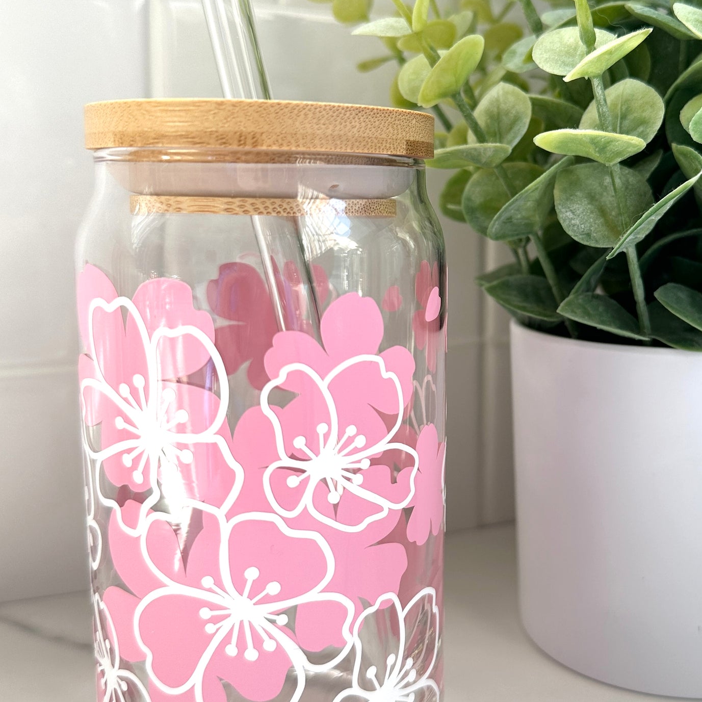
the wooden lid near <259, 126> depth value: 27cm
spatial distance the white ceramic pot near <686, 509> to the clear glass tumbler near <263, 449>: 11cm
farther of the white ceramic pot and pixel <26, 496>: pixel <26, 496>
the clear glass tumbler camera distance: 29cm
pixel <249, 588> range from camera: 29cm
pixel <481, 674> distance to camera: 37cm
